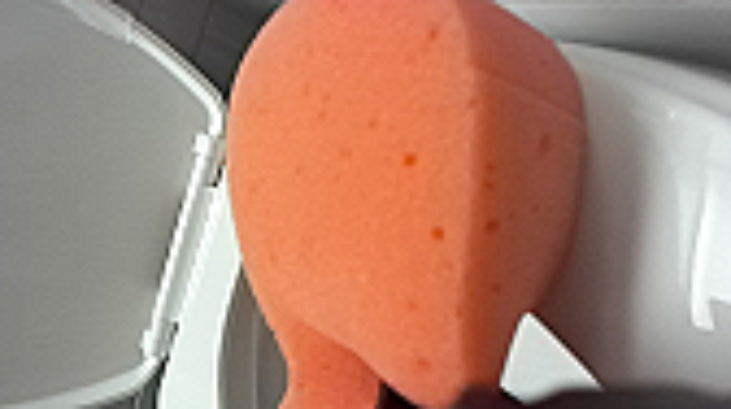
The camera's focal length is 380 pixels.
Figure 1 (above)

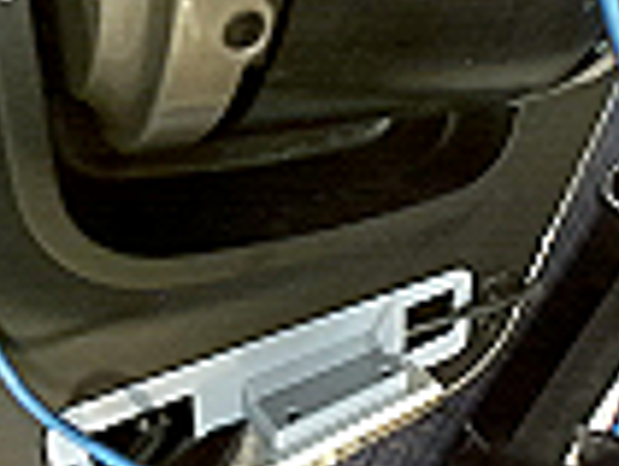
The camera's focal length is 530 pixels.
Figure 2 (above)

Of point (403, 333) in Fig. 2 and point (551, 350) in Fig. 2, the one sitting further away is point (551, 350) in Fig. 2.
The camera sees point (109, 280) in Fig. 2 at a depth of 150 mm.
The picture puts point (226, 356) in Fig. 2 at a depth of 207 mm.
